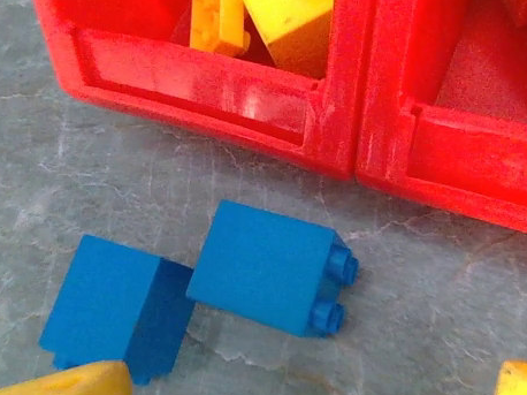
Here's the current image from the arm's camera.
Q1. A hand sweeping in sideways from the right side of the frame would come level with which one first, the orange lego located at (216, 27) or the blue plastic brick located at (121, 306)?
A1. the orange lego

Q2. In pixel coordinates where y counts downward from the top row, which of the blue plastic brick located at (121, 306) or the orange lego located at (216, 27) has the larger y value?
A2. the blue plastic brick

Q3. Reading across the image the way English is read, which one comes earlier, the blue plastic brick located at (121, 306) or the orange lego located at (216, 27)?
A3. the blue plastic brick

